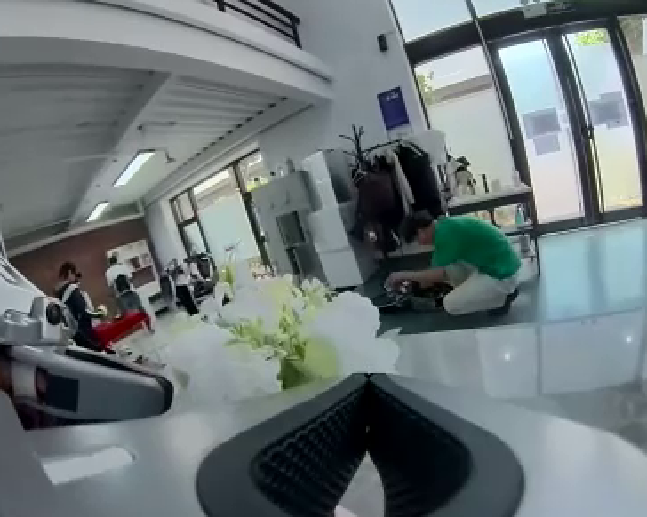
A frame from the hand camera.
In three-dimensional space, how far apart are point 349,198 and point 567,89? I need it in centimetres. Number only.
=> 288.4
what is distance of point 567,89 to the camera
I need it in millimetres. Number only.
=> 1870
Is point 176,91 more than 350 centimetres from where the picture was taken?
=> no
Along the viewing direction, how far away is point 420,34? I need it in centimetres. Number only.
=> 250.8
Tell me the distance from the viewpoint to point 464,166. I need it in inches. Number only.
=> 97.4
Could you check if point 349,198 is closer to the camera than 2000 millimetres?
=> no
